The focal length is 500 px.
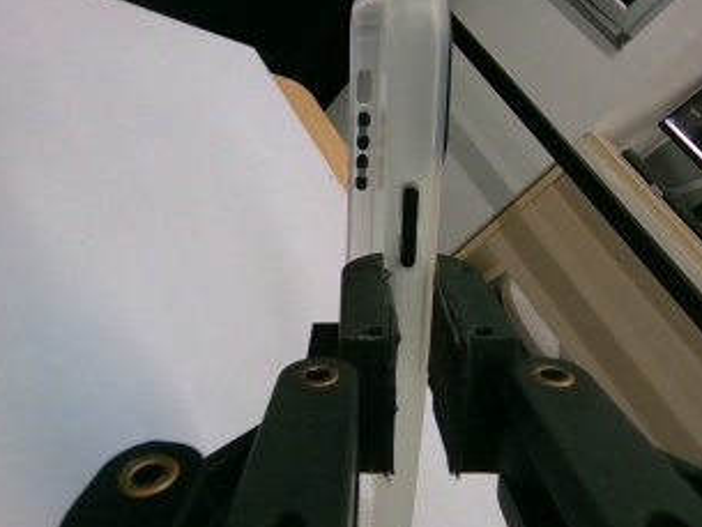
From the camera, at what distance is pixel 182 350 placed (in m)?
0.263

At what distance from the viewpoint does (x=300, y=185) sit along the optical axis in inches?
17.49

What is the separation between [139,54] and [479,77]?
1.208 metres

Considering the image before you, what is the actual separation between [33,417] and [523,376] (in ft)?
0.673

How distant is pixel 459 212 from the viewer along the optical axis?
1.509 m

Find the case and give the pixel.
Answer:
(401,130)

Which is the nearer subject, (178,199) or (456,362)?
(456,362)

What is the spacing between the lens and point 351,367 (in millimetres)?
73

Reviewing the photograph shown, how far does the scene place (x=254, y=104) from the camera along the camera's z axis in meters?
0.482

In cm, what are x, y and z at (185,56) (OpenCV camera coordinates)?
(-15.0, -18.8, 45.7)

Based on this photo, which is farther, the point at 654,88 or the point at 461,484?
the point at 654,88

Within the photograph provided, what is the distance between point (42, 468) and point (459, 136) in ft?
4.726

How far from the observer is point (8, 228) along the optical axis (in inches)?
9.67

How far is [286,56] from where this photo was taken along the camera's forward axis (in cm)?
147.9

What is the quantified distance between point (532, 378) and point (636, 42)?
1.402 m

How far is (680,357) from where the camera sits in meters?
1.181

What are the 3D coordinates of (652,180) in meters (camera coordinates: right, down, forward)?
(0.823, -0.226, 1.336)

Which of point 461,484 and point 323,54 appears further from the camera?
point 323,54
